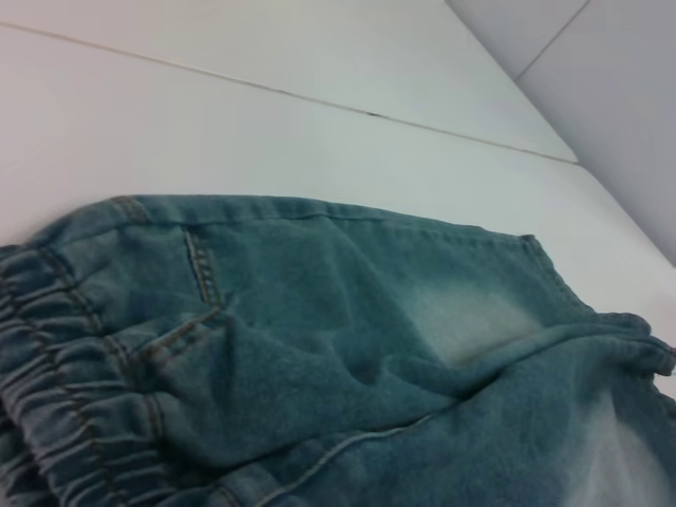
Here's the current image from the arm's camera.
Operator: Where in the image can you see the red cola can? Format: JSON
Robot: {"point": null}
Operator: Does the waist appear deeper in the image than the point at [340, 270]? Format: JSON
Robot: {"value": false}
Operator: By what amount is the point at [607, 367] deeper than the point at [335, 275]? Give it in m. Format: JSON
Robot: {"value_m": 0.077}
